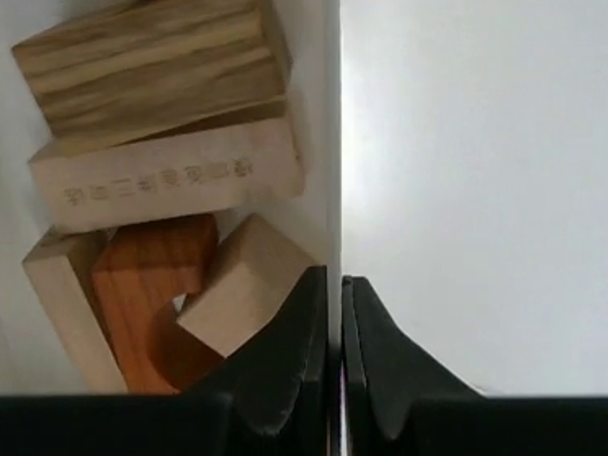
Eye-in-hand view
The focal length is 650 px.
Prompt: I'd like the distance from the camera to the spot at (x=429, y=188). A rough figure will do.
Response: Roughly 222 mm

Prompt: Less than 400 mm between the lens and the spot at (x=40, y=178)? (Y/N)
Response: Y

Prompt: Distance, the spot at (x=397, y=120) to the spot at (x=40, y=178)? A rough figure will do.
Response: Roughly 108 mm

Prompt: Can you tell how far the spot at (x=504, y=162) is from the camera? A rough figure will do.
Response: Roughly 219 mm

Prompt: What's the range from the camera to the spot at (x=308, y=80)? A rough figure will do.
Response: Roughly 189 mm

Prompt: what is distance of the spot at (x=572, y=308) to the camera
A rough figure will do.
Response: Roughly 254 mm

